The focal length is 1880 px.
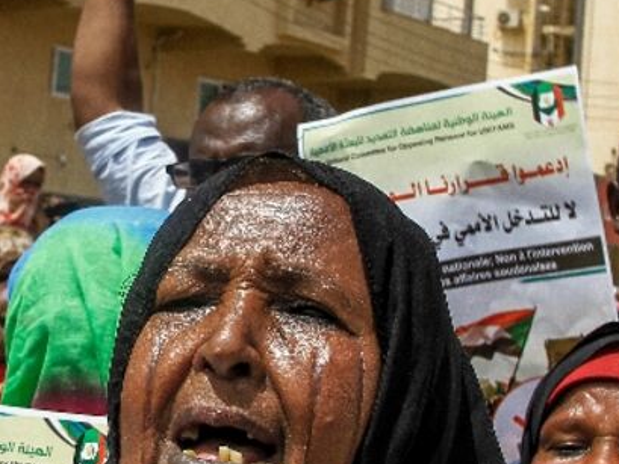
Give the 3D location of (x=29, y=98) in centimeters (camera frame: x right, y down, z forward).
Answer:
(-366, -175, 2442)

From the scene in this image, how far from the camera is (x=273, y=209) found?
2.09 m

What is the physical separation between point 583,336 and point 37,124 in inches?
854

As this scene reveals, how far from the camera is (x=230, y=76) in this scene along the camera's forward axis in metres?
28.8

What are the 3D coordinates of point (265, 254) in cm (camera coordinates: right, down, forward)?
(-5, 2, 205)

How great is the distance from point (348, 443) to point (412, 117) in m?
1.72

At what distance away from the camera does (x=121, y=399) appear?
206cm

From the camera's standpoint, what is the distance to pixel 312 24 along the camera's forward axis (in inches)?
1106

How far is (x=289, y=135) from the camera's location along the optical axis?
12.8 ft

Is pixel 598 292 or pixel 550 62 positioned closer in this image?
pixel 598 292

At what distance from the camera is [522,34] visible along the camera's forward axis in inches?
1772

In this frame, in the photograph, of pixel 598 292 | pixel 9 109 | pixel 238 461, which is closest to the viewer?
pixel 238 461

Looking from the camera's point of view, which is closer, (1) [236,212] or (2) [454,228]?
(1) [236,212]

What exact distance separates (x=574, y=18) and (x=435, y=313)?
1728 inches

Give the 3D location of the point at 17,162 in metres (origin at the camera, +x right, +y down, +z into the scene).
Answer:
(-1.44, -0.34, 9.21)

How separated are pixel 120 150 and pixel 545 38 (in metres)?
41.3

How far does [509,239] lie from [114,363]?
4.87ft

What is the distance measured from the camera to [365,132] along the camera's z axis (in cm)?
365

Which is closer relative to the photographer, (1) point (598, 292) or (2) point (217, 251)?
(2) point (217, 251)

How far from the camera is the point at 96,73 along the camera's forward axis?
14.8ft

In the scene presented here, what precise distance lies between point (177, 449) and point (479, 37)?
44522 millimetres

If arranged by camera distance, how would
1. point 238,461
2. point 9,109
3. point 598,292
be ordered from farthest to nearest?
1. point 9,109
2. point 598,292
3. point 238,461

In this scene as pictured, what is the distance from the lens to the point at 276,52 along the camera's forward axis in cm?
2886
